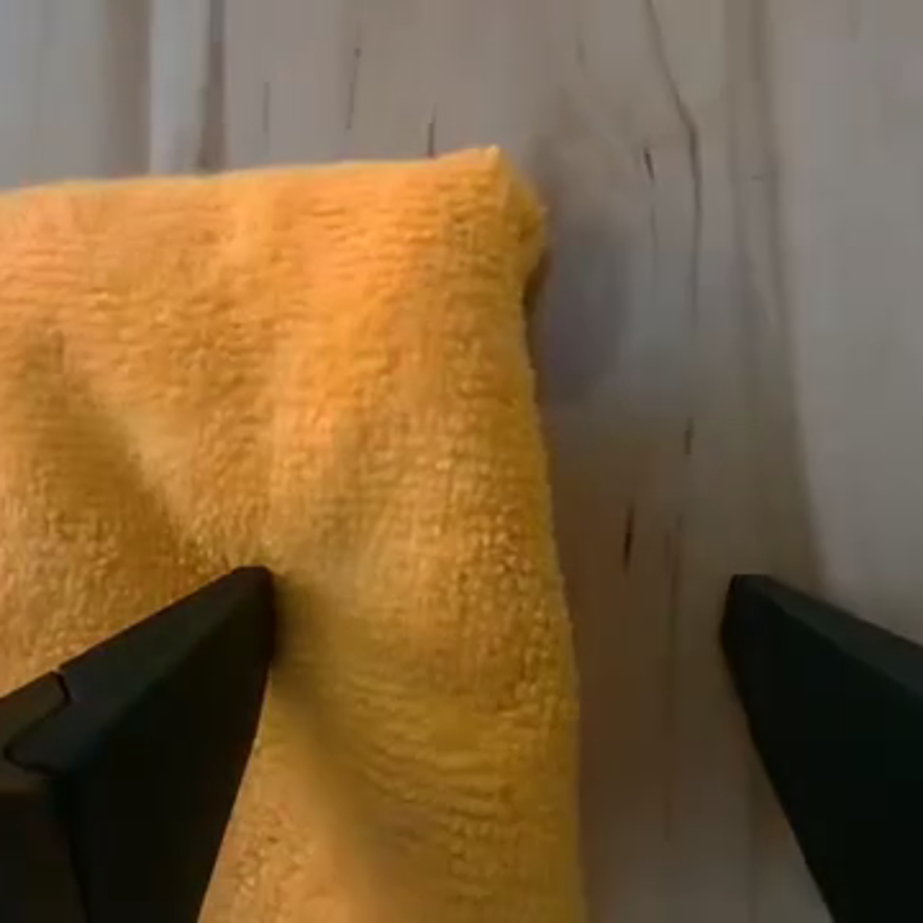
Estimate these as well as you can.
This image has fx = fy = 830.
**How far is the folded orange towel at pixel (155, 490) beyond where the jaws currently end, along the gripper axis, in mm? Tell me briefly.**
Looks like 8 millimeters.

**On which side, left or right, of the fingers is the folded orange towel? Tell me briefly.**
Left, that's it.

